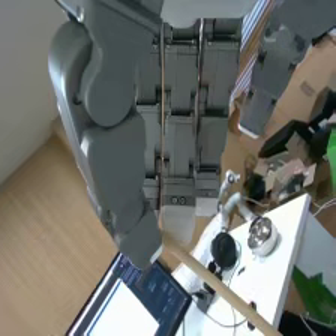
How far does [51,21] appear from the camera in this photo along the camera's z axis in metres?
1.805

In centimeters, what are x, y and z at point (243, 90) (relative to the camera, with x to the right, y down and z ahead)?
(107.0, -84.1, 298.3)

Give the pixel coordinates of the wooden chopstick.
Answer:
(218, 284)

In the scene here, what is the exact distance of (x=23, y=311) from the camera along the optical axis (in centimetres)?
211.0

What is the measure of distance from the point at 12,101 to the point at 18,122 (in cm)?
24.7

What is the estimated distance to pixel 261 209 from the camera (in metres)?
2.740

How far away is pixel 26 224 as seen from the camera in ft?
7.650

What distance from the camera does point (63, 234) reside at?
2.384 metres

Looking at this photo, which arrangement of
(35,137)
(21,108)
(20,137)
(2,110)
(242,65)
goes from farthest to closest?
(242,65) → (35,137) → (20,137) → (21,108) → (2,110)

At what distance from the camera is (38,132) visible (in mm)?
2434

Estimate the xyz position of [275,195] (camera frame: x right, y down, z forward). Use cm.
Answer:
(103.6, 21.1, 201.8)

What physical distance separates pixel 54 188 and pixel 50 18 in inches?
56.01

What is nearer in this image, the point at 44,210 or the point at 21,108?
the point at 21,108

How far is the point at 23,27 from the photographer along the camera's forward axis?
160.4 cm

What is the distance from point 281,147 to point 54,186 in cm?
266.8

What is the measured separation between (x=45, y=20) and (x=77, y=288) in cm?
203.3

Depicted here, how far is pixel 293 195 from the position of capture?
1924mm
